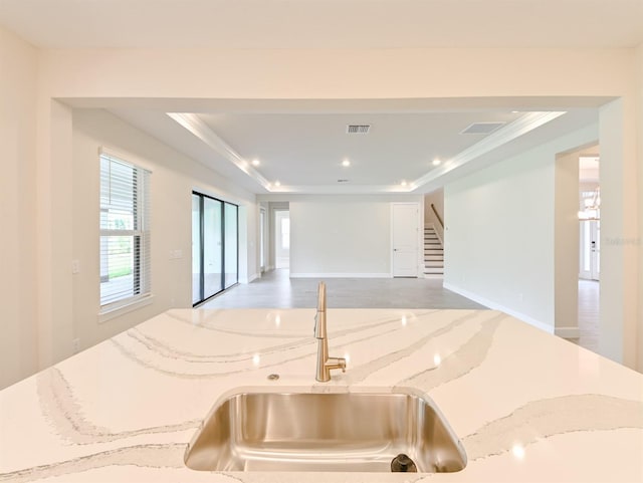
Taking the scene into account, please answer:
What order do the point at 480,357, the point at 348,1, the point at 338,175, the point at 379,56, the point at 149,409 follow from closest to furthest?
the point at 149,409, the point at 480,357, the point at 348,1, the point at 379,56, the point at 338,175

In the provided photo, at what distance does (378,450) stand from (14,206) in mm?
2764

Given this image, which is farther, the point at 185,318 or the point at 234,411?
the point at 185,318

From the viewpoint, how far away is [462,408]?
853 millimetres

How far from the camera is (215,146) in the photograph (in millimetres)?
4672

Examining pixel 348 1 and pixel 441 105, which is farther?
pixel 441 105

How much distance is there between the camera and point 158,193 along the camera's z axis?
422 centimetres

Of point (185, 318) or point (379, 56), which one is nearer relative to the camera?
point (185, 318)

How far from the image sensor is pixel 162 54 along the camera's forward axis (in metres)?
2.50

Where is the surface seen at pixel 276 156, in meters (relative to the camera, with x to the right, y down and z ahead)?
(-0.79, -1.51, 5.87)

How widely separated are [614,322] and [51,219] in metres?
4.36

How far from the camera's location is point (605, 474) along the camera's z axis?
2.03ft

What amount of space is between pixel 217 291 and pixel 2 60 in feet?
17.6

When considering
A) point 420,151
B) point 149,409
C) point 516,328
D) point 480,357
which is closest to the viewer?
point 149,409

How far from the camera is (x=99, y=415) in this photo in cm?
82

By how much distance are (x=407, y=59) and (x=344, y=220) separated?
7466 mm

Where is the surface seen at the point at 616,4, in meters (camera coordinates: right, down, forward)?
(1.77, -1.42, 1.99)

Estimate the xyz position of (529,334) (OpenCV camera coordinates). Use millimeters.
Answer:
(921, 413, 1463)

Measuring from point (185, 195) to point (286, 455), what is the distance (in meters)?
4.62

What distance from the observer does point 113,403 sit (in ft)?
2.89

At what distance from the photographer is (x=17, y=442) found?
2.33ft

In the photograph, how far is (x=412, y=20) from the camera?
215 cm

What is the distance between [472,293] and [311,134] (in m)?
4.44
